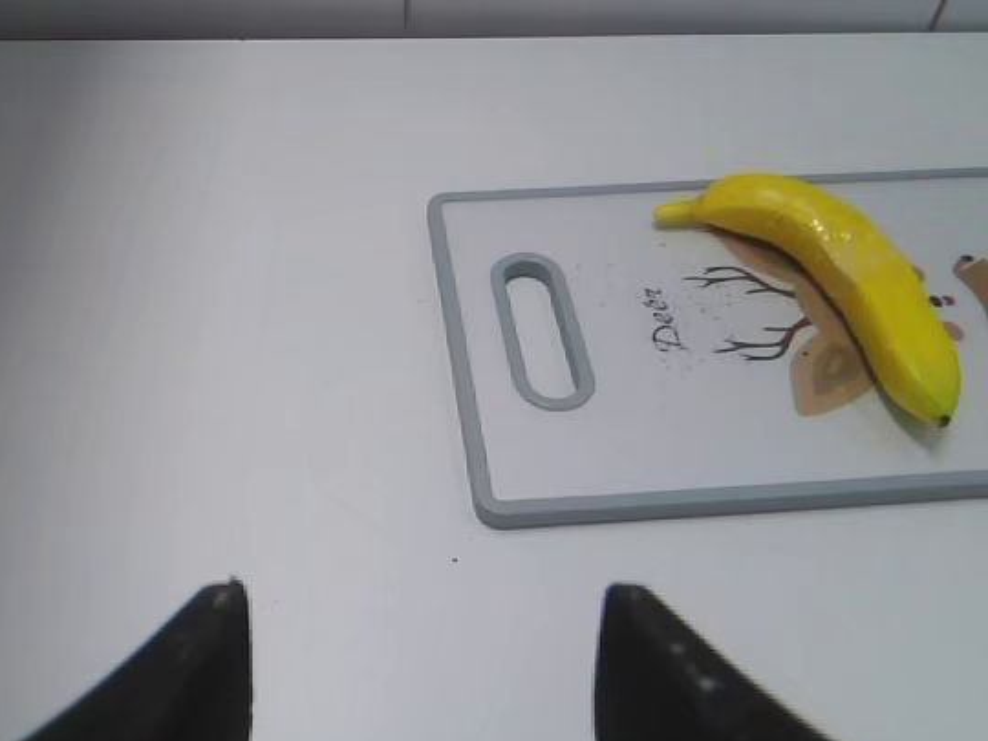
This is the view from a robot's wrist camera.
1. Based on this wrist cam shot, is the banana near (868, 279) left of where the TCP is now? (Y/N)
N.
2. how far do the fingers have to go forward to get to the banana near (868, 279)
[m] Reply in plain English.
The approach depth from the fingertips to the banana near (868, 279) is about 0.342 metres.
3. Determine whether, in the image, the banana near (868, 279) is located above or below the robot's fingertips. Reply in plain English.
In the image, the banana near (868, 279) is above the robot's fingertips.
